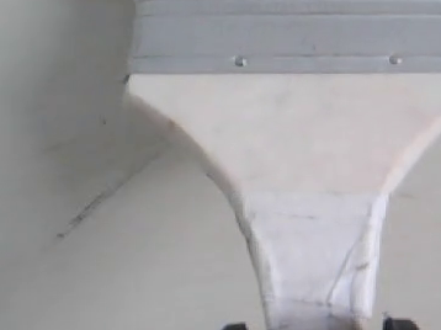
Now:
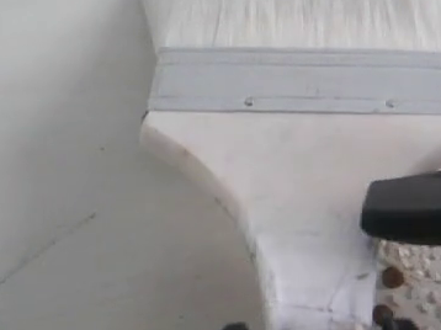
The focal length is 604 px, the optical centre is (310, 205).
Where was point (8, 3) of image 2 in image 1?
out of view
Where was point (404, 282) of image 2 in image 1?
out of view
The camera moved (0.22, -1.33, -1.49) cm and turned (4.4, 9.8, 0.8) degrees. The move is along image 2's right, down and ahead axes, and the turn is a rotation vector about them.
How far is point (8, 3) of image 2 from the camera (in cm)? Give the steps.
Match in image 1: out of view, so can't triangulate
Estimated depth ≈ 20.4 cm
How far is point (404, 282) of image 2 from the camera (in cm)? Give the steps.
Match in image 1: out of view, so can't triangulate
Estimated depth ≈ 22.0 cm
